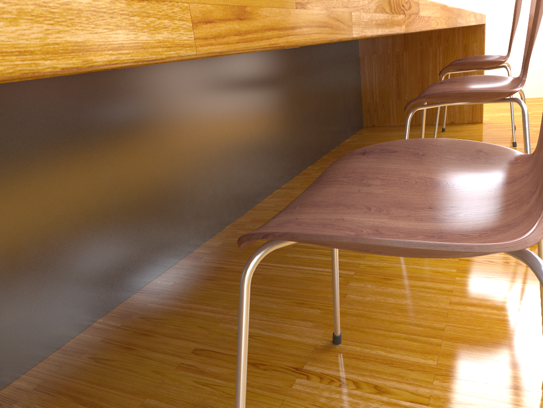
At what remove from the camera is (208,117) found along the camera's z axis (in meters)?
1.49

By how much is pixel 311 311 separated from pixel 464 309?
0.32m

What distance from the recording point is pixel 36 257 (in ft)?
3.14

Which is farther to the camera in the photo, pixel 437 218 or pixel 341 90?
pixel 341 90

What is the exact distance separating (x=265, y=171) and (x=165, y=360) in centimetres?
105

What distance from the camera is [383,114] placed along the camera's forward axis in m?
3.04

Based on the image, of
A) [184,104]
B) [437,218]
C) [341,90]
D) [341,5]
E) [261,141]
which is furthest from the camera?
[341,90]

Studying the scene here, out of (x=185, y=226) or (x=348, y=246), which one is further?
(x=185, y=226)

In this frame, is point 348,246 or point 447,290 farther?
point 447,290

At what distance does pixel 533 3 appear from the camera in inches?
53.1

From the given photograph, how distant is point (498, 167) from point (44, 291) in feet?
2.89

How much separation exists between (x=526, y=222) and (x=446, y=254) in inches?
3.7

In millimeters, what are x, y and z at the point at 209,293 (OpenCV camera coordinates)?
(-154, 223, 1175)

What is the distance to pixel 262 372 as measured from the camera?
0.86m

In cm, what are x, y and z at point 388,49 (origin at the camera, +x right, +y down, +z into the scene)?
(72, -95, 290)

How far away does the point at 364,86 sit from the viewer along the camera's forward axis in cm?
304

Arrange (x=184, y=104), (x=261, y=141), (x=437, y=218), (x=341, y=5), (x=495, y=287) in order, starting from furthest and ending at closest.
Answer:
(x=261, y=141) > (x=184, y=104) > (x=495, y=287) > (x=437, y=218) > (x=341, y=5)

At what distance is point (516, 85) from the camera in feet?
4.22

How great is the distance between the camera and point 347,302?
106cm

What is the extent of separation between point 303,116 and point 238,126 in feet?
1.97

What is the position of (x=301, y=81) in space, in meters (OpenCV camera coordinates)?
(0.14, -0.56, 2.16)

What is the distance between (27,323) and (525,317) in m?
1.00

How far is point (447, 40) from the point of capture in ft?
9.01
